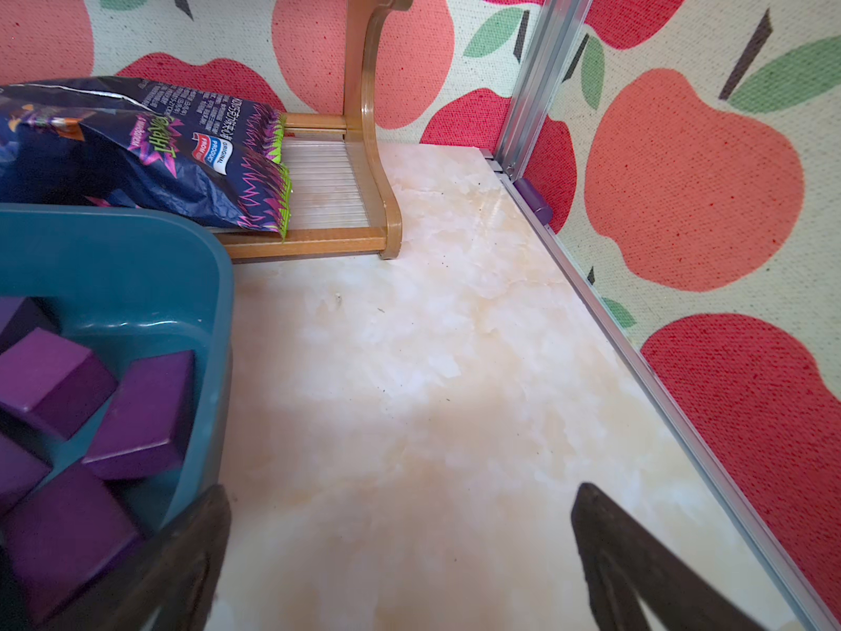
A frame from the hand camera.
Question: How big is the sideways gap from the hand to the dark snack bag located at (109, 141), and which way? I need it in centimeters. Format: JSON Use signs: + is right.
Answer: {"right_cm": -14.3}

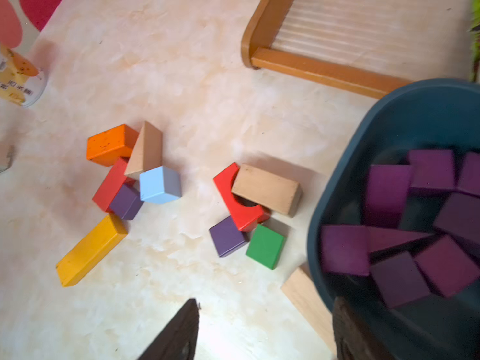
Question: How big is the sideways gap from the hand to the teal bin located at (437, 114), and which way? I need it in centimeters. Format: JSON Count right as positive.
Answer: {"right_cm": 12.7}

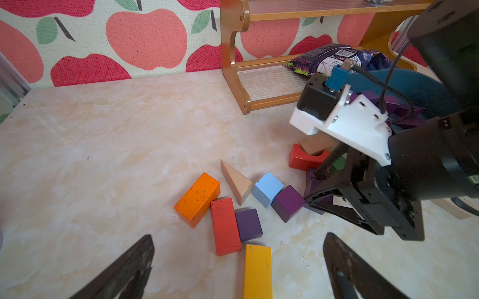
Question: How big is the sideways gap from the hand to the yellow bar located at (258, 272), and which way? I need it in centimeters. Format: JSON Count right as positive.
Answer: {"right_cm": 2.4}

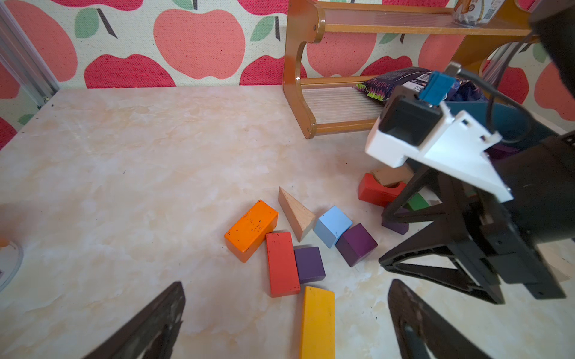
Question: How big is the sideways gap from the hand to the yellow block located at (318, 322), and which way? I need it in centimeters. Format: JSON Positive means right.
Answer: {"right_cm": 3.2}

